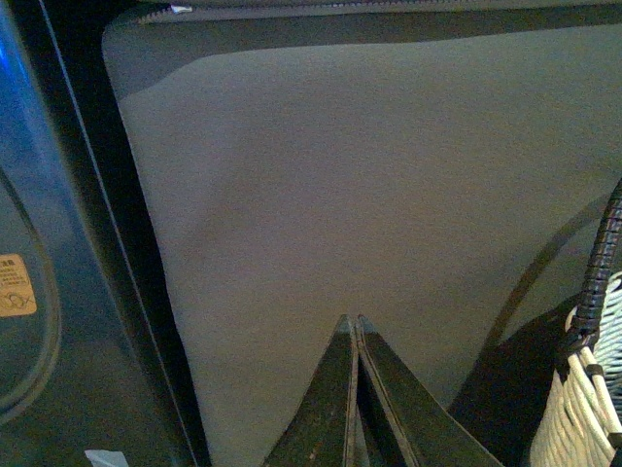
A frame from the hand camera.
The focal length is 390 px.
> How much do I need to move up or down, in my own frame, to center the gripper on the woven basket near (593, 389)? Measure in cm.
8.2 centimetres down
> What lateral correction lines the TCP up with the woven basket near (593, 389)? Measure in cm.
12.4 centimetres right
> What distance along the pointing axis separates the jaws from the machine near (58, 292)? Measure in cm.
around 16.1 centimetres
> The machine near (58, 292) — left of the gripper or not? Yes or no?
yes
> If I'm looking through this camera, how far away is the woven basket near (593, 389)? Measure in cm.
around 18.0 centimetres
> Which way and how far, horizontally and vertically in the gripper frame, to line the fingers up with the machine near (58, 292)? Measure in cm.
20.5 centimetres left, 11.7 centimetres down
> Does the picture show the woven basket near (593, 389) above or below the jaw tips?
below
